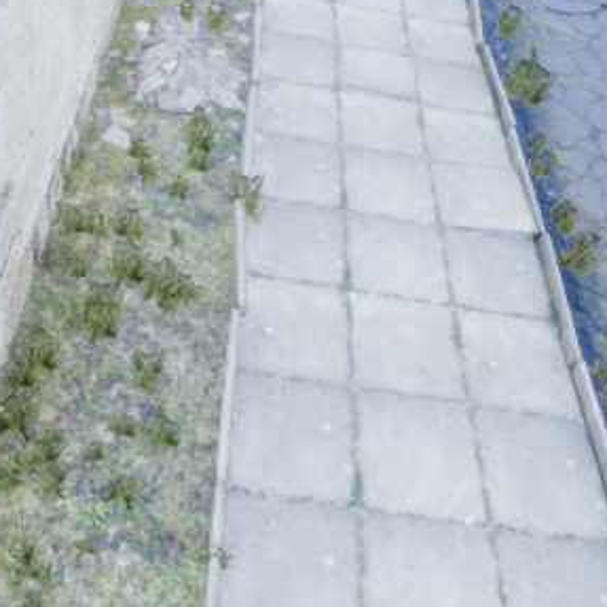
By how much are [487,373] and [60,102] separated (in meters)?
4.38

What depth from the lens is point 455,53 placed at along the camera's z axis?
360 inches

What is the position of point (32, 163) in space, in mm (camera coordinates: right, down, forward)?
(-2077, -1068, 4864)

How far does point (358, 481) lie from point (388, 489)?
228 mm

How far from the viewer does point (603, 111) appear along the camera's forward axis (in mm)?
9091

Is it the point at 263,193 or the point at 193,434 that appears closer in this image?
the point at 193,434

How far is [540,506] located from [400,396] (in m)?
1.28

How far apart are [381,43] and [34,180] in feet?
18.3

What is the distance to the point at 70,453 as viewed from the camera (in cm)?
486

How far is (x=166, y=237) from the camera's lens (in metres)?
6.19

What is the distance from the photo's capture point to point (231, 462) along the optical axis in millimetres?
5158

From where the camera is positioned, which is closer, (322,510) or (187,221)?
(322,510)

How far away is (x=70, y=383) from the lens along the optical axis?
5.15 metres

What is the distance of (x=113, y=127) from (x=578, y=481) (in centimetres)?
535

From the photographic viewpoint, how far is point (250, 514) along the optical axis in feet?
16.3

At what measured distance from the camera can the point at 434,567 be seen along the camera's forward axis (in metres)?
5.13

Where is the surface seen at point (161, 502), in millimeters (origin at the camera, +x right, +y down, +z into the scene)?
(-1033, 1395, 4852)

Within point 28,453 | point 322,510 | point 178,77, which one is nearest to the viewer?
point 28,453

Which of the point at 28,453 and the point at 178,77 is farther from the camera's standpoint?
the point at 178,77

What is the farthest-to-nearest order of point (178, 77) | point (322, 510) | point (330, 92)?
point (330, 92)
point (178, 77)
point (322, 510)

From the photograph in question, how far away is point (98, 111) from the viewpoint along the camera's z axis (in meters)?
6.93

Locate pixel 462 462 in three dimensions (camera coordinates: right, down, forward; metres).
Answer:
(1.19, 1.21, 5.67)

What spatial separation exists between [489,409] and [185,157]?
3.65 m
